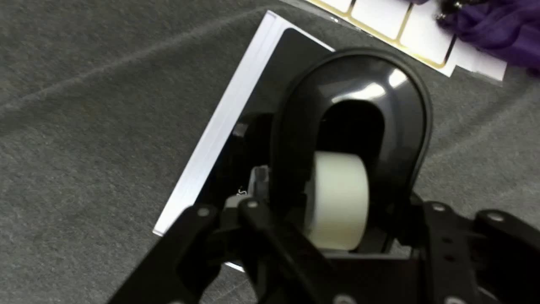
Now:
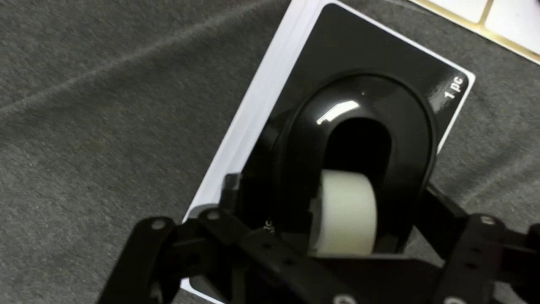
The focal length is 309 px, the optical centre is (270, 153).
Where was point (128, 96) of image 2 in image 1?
[128, 88]
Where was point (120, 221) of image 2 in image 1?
[122, 188]
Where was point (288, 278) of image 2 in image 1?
on the gripper
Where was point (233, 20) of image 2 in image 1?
[213, 30]
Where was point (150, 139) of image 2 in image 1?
[146, 123]
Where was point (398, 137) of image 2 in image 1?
moved
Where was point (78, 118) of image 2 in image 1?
[86, 105]
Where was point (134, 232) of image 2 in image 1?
on the gripper
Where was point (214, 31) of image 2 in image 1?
[198, 38]
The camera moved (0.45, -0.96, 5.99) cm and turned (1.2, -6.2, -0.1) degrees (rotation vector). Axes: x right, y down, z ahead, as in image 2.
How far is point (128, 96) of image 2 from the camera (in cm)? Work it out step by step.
Match in image 1: (128, 88)
Lens distortion: small
With the camera's turn undone = (128, 88) rotated by (-1.2, 6.2, 0.1) degrees = (167, 97)
Disparity in x = 167 - 128 = 39 px
Pixels from centre = 167 - 270 = -103 px
Depth = (focal length * move right - pixels from centre * move ahead) / disparity = (309 * 0.45 - (-103) * 5.99) / 39 = (139.05 - (-616.97)) / 39 = 756.02 / 39 = 19.4 cm
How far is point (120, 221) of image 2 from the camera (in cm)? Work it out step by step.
Match in image 1: (122, 188)
Lens distortion: small
With the camera's turn undone = (122, 188) rotated by (-1.2, 6.2, 0.1) degrees = (161, 193)
Disparity in x = 161 - 120 = 41 px
Pixels from centre = 161 - 270 = -109 px
Depth = (focal length * move right - pixels from centre * move ahead) / disparity = (309 * 0.45 - (-109) * 5.99) / 41 = (139.05 - (-652.91)) / 41 = 791.96 / 41 = 19.3 cm
